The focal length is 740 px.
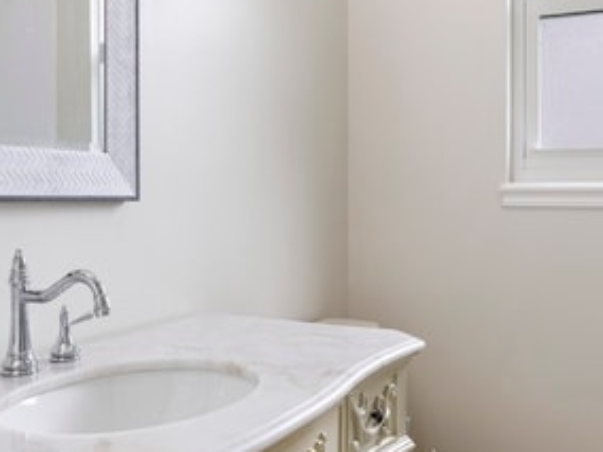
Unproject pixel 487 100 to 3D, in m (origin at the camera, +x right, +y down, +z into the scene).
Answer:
(0.55, -0.37, 2.20)

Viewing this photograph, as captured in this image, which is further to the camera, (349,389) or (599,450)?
(599,450)

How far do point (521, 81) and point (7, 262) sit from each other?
1609 millimetres

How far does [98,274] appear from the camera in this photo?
1.40 meters

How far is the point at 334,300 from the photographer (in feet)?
7.70

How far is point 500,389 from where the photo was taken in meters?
2.20

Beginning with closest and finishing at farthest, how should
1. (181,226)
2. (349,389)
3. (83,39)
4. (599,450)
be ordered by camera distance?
(349,389)
(83,39)
(181,226)
(599,450)

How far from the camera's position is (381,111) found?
236cm

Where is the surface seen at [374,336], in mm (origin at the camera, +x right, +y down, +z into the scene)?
(139, 209, 1418)

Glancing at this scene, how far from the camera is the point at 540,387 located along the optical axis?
84.6 inches

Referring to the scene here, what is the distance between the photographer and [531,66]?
7.31 feet

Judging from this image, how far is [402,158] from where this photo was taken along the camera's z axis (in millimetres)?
2333

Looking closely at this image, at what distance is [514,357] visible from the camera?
2.18 metres

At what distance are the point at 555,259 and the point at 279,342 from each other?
1097 millimetres

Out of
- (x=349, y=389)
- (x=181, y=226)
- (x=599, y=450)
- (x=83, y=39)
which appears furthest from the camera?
(x=599, y=450)

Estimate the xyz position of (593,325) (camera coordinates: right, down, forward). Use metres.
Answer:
(0.81, 0.28, 2.08)

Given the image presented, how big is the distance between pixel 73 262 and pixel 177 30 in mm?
587

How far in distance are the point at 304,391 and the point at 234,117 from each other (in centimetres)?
96

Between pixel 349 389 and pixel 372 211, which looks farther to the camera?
pixel 372 211

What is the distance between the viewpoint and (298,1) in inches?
83.9

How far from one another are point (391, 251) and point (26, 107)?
4.47 ft

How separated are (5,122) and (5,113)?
0.01m
